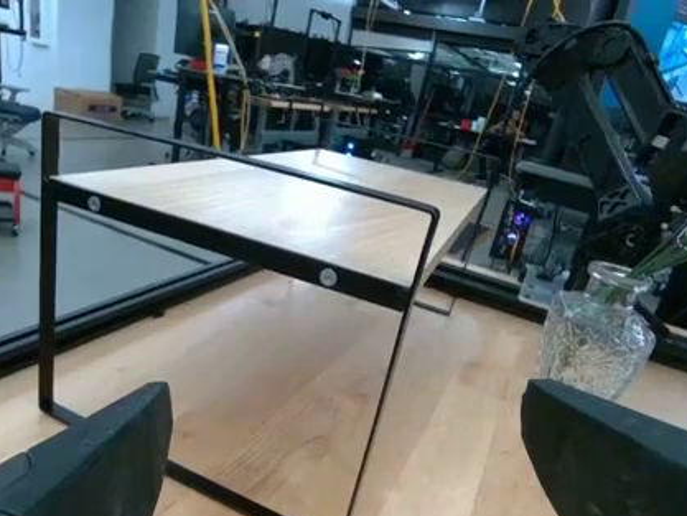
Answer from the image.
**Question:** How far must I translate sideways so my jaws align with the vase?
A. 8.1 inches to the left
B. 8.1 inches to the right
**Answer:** B

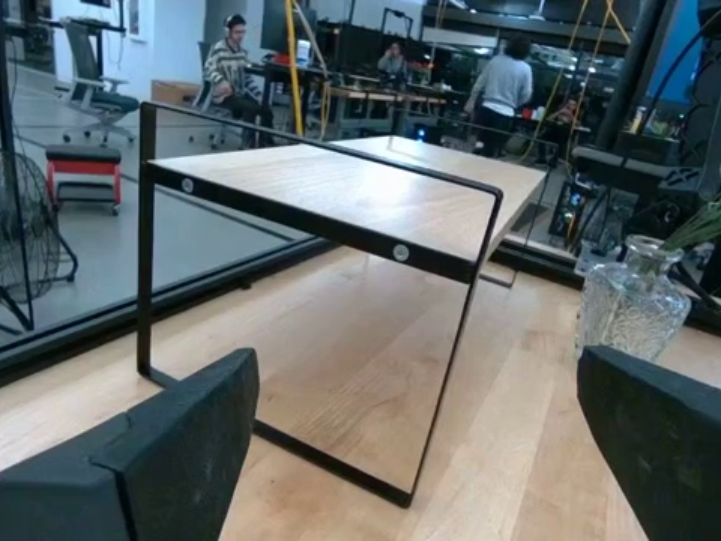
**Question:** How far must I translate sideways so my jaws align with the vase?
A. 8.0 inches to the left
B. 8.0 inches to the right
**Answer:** B

